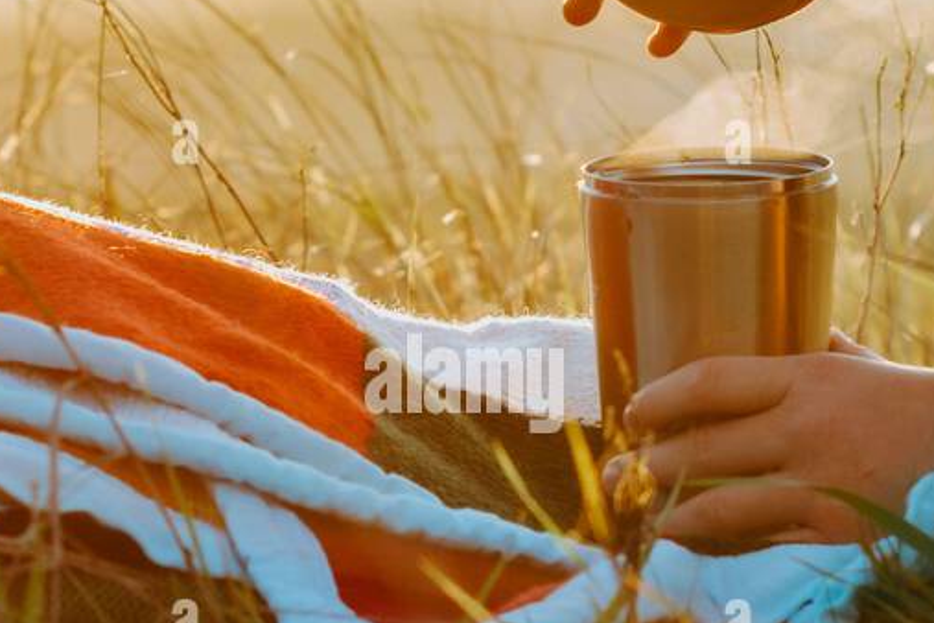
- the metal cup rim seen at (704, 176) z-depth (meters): 0.91
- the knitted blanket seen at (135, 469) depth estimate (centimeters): 89
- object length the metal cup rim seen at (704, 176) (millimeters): 82
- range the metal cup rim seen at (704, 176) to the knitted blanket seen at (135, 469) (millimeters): 205
